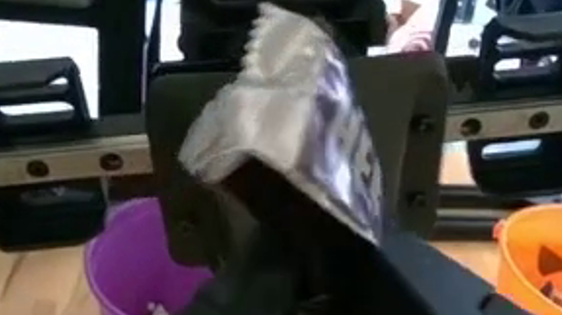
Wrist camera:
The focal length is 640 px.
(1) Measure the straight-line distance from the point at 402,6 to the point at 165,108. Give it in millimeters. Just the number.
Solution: 3175
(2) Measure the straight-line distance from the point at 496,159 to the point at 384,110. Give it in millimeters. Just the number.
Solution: 67
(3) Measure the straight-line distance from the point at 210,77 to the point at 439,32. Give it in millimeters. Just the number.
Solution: 2756
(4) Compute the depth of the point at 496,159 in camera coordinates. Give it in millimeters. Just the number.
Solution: 202
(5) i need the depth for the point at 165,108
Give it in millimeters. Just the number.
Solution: 151
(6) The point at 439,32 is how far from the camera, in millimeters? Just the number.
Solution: 2763
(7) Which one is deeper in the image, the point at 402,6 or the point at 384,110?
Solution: point at 402,6
